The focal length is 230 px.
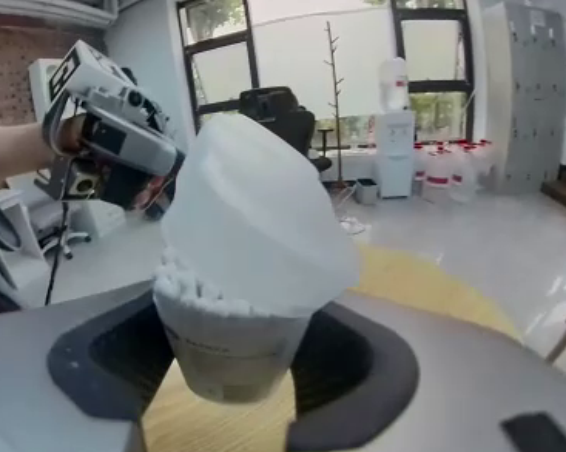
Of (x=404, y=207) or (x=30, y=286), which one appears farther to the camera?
(x=404, y=207)

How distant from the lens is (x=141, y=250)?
1.80 metres

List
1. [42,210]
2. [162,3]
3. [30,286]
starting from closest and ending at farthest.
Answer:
1. [30,286]
2. [42,210]
3. [162,3]

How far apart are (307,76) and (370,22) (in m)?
1.00

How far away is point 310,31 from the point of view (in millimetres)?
2120

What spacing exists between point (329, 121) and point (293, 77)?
67.7cm

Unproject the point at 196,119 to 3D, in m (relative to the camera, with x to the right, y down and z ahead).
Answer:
(-1.169, -1.451, 2.810)

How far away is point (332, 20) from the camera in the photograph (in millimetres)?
2033

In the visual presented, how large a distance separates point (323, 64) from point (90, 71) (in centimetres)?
284.6

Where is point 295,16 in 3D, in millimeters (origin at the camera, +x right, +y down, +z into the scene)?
(270, -2371, 2030)

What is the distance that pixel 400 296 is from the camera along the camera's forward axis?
1.329ft

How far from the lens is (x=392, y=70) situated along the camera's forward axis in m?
1.77

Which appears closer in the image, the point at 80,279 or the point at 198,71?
the point at 80,279

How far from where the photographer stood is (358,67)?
2.29 metres

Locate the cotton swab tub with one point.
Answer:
(227, 347)

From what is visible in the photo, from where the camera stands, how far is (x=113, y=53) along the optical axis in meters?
2.09

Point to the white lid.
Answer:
(255, 215)

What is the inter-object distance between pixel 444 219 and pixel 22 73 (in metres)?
4.34

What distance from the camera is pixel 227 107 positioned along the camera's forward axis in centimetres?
269.6
